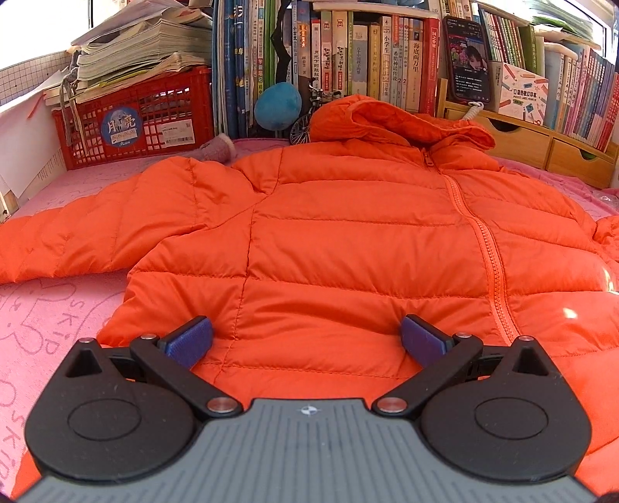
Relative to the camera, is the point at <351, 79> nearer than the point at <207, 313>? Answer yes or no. No.
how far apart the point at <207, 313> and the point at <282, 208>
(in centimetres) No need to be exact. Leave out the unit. 10
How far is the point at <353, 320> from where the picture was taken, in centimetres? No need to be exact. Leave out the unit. 14
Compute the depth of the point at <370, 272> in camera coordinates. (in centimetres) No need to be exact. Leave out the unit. 16
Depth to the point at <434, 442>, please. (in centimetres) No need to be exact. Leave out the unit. 4
